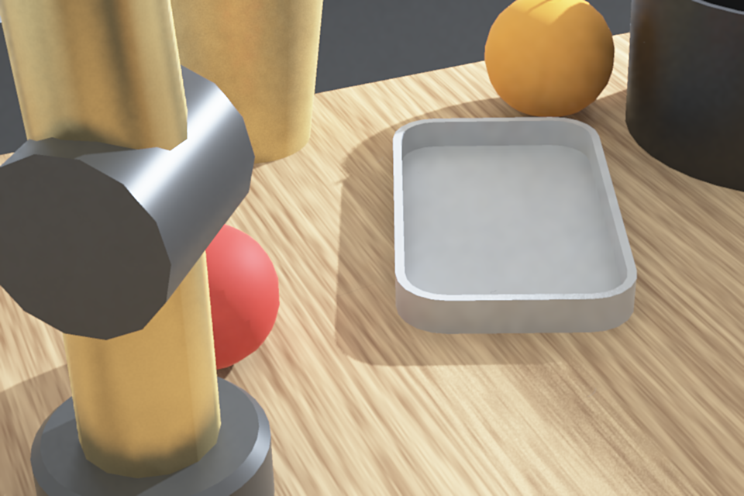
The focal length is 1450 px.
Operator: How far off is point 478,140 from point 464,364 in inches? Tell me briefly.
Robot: Just about 7.6 inches.
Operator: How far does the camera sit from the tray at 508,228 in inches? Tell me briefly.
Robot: Close to 27.6 inches.
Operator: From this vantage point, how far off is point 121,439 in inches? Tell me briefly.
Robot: Close to 19.3 inches.
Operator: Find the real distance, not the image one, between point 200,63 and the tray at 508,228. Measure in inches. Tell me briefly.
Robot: About 7.0 inches, straight-line.
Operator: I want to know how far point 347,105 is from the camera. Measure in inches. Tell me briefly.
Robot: The camera is 32.5 inches from point 347,105.
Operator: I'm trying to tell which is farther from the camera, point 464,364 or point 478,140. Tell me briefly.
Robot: Point 478,140 is deeper.
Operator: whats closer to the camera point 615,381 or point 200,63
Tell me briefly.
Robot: Point 615,381 is closer.
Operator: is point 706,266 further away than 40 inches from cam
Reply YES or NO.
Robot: NO
